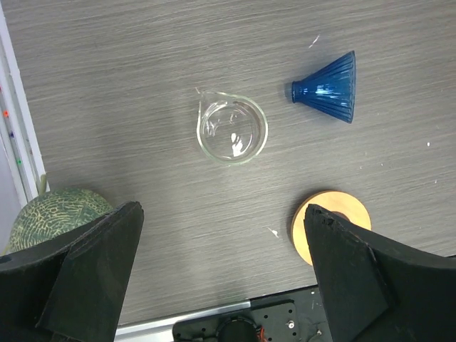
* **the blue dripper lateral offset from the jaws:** Right: 135mm
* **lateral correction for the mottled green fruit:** Left: 190mm
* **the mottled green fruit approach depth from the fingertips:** 87mm
